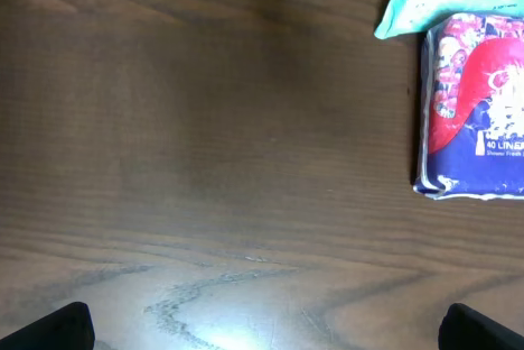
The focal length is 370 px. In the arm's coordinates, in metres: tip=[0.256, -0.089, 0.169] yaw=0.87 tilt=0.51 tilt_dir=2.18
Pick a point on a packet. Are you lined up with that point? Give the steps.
Packet: at (517, 131)
Spot straight below the gripper: (230, 248)
Gap right in the image ~ 0.184 m
Gap up in the image ~ 0.081 m
Image right, in the arm's axes = (cos(yaw), sin(yaw)) = (cos(0.87), sin(0.87)) = (0.645, 0.764)
Image up, in the arm's axes = (-sin(yaw), cos(yaw)) = (-0.764, 0.645)
Move = gap right * image right + gap up * image up = 0.184 * (0.645, 0.764) + 0.081 * (-0.764, 0.645) = (0.057, 0.193) m
Goal = tip + move = (0.256, -0.089) + (0.057, 0.193) = (0.313, 0.104) m
Length of the move = sqrt(0.057**2 + 0.193**2) = 0.201 m
Lined up (within 0.02 m)? 0.201 >= 0.02, so no
